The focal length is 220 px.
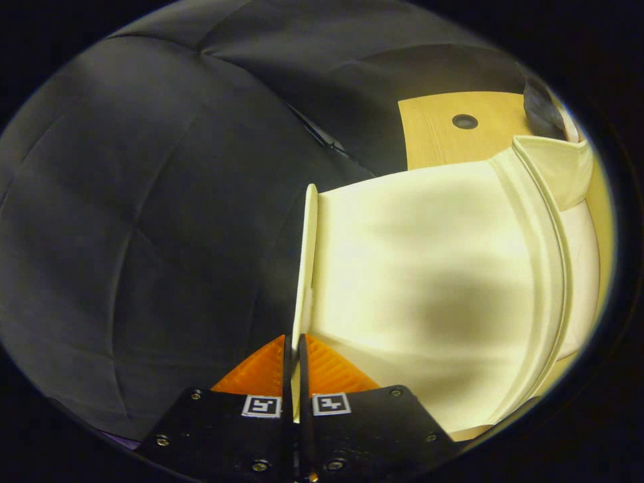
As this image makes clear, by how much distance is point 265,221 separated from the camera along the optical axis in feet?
1.77

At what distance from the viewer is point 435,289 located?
14.2 centimetres

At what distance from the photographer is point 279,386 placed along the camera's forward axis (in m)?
0.08

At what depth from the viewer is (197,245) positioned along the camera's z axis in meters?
0.42

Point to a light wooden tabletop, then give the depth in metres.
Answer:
[455,141], 0.328 metres

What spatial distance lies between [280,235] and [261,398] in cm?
52.8

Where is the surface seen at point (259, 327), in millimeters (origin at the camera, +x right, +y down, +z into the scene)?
(-165, 270, 544)

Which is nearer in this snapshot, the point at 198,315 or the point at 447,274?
the point at 447,274

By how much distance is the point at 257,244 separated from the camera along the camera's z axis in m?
0.53

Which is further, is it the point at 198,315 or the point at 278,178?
the point at 278,178

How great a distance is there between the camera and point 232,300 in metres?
0.48

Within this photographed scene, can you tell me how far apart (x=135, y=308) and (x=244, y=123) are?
563 mm

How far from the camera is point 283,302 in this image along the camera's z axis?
1.959 ft

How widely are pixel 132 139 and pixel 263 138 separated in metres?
0.34

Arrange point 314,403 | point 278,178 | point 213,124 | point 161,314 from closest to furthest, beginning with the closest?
point 314,403, point 161,314, point 213,124, point 278,178

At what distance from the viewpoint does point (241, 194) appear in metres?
0.49

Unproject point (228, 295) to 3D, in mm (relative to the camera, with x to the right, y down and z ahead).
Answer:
(-221, 148, 476)

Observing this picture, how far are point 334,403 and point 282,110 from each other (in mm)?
723
